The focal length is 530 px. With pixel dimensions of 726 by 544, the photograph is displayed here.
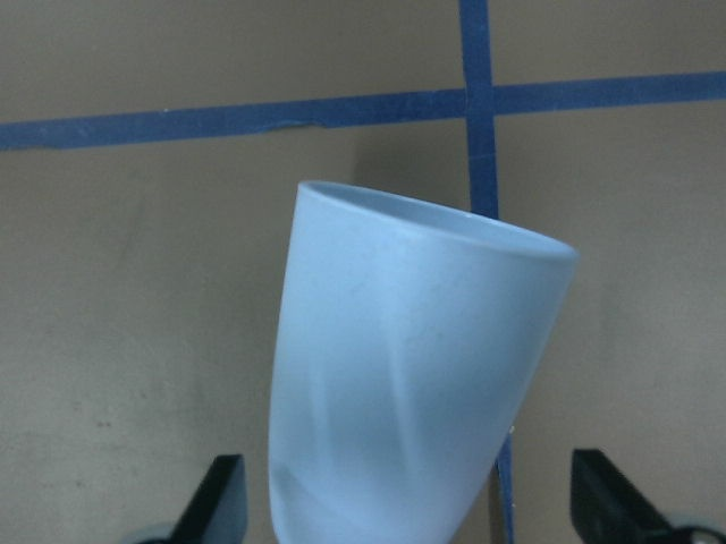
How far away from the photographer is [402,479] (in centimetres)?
13.4

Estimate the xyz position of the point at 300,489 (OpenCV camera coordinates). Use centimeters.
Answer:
(-1.8, 5.9, 14.4)

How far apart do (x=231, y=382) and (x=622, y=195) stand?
16.1 centimetres

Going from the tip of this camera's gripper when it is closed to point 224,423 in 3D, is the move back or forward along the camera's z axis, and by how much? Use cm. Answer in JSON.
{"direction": "forward", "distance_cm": 3.7}

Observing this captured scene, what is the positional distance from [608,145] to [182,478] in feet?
0.66

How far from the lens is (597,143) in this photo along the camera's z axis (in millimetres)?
193

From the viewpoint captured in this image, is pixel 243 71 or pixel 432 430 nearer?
pixel 432 430

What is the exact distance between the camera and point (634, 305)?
0.663ft

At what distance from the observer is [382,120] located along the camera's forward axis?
187 millimetres

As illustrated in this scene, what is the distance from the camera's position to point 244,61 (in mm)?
182

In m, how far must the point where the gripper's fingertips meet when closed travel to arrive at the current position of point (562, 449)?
0.08

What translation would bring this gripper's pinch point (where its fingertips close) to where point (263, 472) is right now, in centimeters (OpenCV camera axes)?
(-5.1, 1.8, 4.0)

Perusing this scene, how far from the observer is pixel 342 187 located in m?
0.18

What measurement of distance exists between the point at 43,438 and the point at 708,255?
260 mm

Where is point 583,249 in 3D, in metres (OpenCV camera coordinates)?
(0.083, -0.009, 0.198)

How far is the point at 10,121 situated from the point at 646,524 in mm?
220

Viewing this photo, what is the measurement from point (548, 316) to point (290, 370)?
0.241ft

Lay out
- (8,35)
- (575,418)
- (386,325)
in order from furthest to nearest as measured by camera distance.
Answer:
(575,418) > (8,35) > (386,325)

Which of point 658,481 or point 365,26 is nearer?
point 365,26

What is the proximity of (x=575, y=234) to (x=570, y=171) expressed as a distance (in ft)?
0.08

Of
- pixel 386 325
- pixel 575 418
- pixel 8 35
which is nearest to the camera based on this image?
pixel 386 325

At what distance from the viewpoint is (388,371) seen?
126 millimetres

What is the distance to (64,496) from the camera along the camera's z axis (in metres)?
0.20

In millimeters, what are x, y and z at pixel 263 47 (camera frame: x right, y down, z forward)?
(-35, -79, 182)

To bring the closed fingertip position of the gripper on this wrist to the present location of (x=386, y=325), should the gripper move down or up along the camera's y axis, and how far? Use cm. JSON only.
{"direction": "up", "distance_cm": 4.6}

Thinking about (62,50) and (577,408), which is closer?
(62,50)

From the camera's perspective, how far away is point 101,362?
0.19 m
